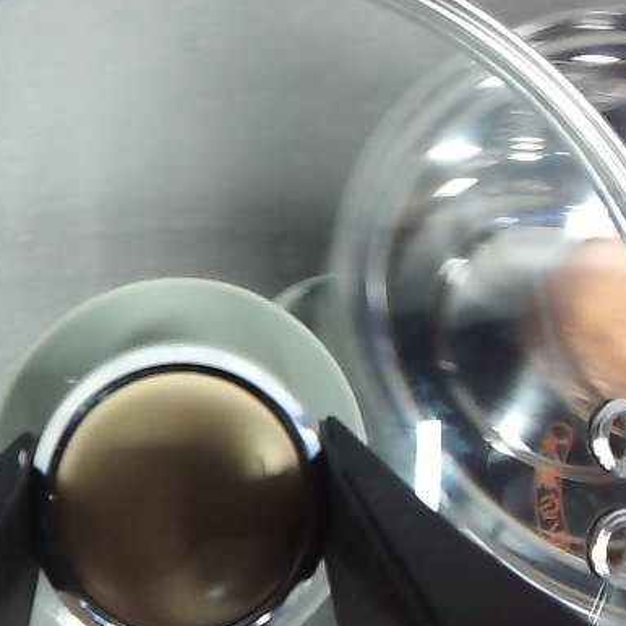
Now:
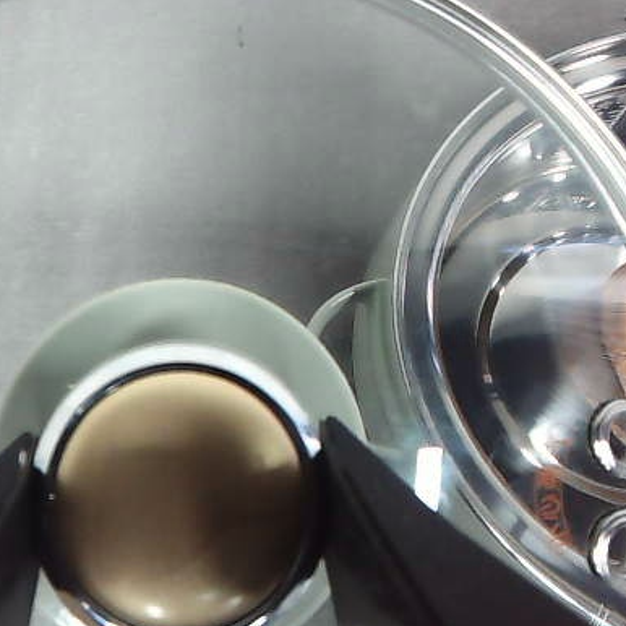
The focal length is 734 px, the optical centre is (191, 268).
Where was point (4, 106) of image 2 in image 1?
out of view
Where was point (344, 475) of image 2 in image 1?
on the gripper
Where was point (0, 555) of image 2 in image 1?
on the gripper
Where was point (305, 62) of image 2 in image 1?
[253, 65]
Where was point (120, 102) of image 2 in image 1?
[73, 117]
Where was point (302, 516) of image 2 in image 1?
on the gripper
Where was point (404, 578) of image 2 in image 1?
on the gripper
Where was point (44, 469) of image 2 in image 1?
on the gripper
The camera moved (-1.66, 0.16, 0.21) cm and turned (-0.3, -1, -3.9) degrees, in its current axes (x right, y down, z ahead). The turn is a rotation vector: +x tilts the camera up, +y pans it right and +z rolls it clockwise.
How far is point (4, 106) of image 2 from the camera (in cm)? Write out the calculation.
Match in image 1: out of view, so can't triangulate
Estimated depth ≈ 50.6 cm
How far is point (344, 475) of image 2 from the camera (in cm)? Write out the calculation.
Match in image 1: it moves with the camera, so can't triangulate
Estimated depth ≈ 10.5 cm
